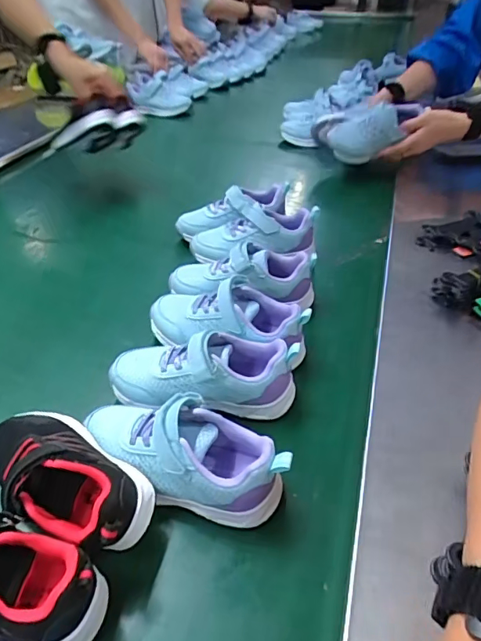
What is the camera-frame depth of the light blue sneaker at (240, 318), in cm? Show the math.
Edge pixels: (150, 308), (304, 337)
True span across the view ~ 17.5 cm
Span in the image = sqrt((304 - 150)**2 + (337 - 308)**2) = 157 px
Focal length ~ 480 px
Distance = focal length * true span / span in the image = 480 * 17.5 / 157 = 53.5 cm
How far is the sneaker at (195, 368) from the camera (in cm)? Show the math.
Edge pixels: (109, 367), (295, 389)
True span across the view ~ 18.5 cm
Span in the image = sqrt((295 - 109)**2 + (389 - 367)**2) = 187 px
Distance = focal length * true span / span in the image = 480 * 18.5 / 187 = 47.5 cm
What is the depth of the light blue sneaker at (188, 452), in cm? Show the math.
Edge pixels: (96, 409), (272, 514)
True span across the view ~ 17.2 cm
Span in the image = sqrt((272 - 96)**2 + (514 - 409)**2) = 205 px
Distance = focal length * true span / span in the image = 480 * 17.2 / 205 = 40.3 cm
